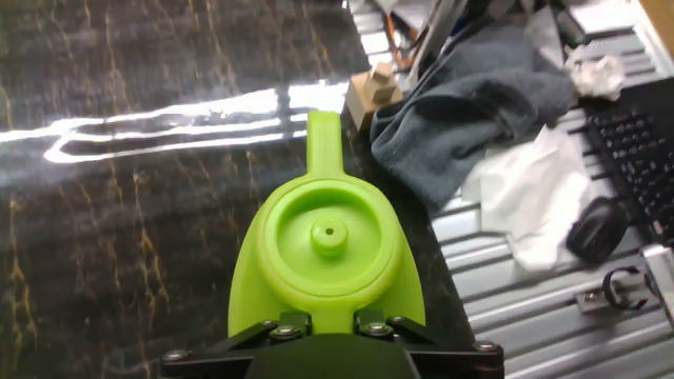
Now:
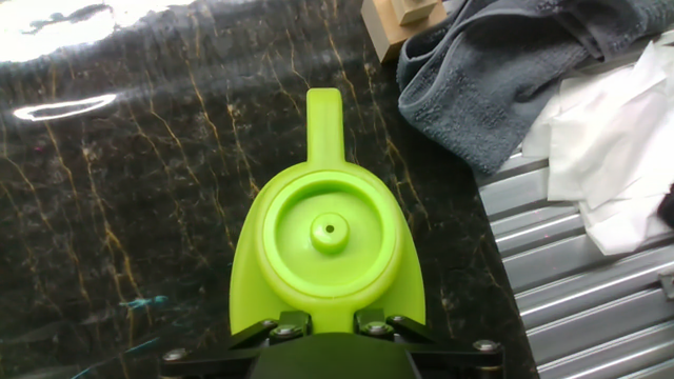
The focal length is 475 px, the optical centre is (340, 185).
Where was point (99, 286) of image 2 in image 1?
[130, 279]
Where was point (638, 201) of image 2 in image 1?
[550, 236]
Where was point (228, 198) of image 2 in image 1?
[240, 217]
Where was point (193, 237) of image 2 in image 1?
[211, 244]
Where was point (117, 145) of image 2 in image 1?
[161, 174]
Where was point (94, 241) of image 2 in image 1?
[131, 244]
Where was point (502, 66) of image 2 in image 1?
[442, 132]
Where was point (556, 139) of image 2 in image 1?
[484, 187]
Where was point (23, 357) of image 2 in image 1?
[55, 336]
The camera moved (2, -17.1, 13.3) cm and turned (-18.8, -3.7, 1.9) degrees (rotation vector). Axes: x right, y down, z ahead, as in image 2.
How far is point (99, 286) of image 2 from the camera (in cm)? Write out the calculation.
Match in image 1: (130, 279)
Lens distortion: small
Corrected for the turn = (130, 279) rotated by (18.8, 3.7, -1.9) degrees = (169, 127)
Parallax in y = 127 − 286 = -159 px
Pixels from centre = 127 − 185 = -58 px
Depth = (focal length × move down − pixels from centre × move ahead) / parallax = (475 × (-17.1) − (-58) × 13.3) / (-159) = (-8122.5 − (-771.4)) / (-159) = -7351.1 / (-159) = 46.2 cm
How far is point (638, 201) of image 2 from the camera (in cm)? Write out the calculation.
Match in image 1: (550, 236)
Lens distortion: small
Corrected for the turn = (550, 236) rotated by (18.8, 3.7, -1.9) degrees = (592, 69)
Parallax in y = 69 − 201 = -132 px
Pixels from centre = 69 − 185 = -116 px
Depth = (focal length × move down − pixels from centre × move ahead) / parallax = (475 × (-17.1) − (-116) × 13.3) / (-132) = (-8122.5 − (-1542.8)) / (-132) = -6579.7 / (-132) = 49.8 cm
